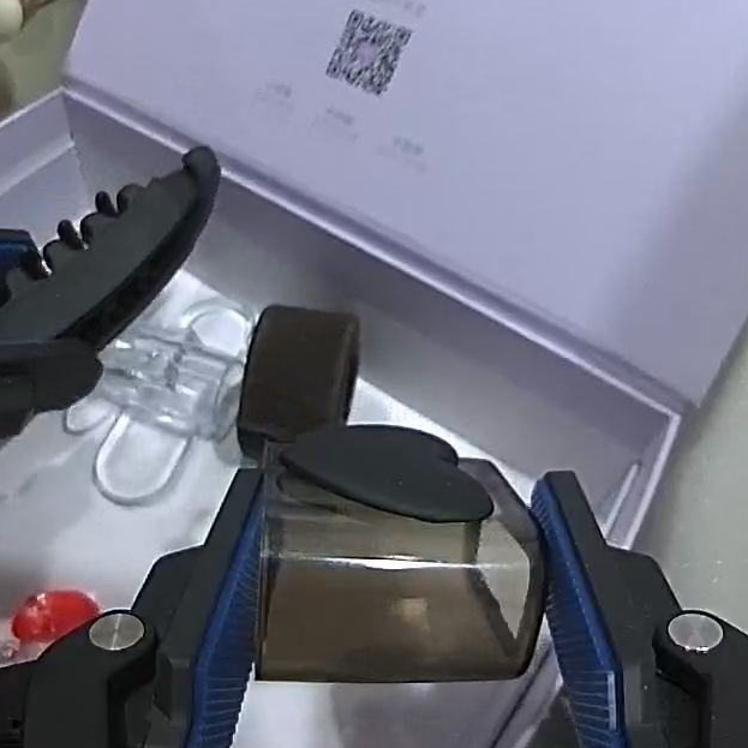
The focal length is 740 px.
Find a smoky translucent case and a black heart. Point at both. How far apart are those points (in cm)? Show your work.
Smoky translucent case: at (393, 590), depth ≈ 9.6 cm
Black heart: at (386, 464), depth ≈ 10.2 cm
Difference across the image ≈ 1.7 cm
Depth difference = 10.2 - 9.6 = 0.6 cm
Distance = √(difference across the image² + depth difference²) = √(1.7² + 0.6²) = 1.8 cm
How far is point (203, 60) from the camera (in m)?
0.20
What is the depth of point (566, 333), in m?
0.17
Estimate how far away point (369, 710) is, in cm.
16.2
